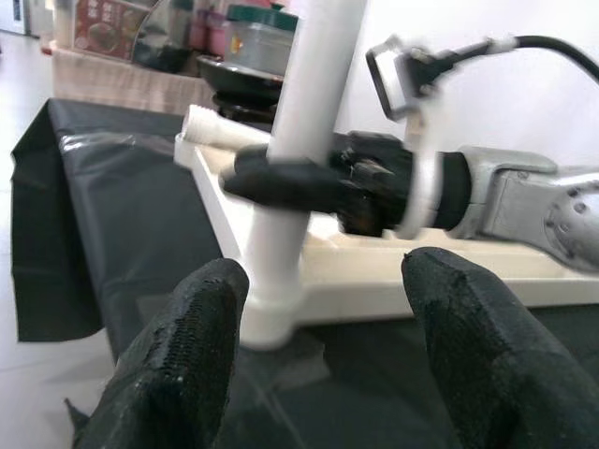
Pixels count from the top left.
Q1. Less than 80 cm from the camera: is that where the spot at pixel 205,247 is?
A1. yep

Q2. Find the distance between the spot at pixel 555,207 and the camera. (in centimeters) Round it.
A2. 20 cm

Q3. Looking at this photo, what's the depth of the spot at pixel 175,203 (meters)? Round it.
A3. 0.42 m

